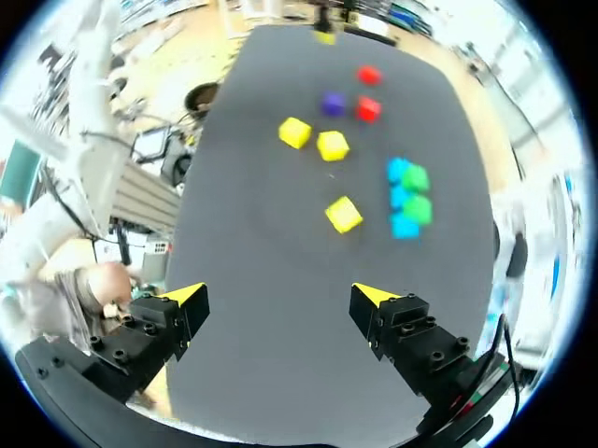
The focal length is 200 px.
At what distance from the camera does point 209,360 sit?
22.4 cm

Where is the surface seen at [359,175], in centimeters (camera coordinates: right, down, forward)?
(11.2, -6.6, 28.6)

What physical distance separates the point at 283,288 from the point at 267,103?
0.31 m

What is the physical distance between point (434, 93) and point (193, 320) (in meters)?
0.65

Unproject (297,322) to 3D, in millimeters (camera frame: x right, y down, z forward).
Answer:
(15, 142, 241)

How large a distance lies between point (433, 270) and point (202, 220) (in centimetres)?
37.5

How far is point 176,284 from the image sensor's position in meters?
0.25

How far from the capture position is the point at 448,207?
0.904 feet

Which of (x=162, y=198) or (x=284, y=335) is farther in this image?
(x=162, y=198)

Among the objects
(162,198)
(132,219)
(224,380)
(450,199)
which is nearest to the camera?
(224,380)

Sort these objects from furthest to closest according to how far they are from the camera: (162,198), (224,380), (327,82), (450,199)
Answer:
(162,198) > (327,82) > (450,199) > (224,380)

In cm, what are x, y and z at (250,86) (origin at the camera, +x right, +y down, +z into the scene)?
(-7.1, -26.3, 32.8)

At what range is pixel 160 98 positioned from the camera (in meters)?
1.31

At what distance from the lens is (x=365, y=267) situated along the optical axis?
0.26 metres

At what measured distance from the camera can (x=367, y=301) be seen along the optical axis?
8.5cm

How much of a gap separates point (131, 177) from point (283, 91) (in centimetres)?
44.3

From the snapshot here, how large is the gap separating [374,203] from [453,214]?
183 mm

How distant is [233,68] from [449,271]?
0.61 m

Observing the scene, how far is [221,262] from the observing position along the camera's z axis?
0.26 metres

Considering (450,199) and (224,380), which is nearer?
(224,380)

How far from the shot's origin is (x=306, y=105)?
0.32 m

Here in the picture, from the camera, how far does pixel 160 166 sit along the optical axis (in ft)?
2.47

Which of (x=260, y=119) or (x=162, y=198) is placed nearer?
(x=260, y=119)
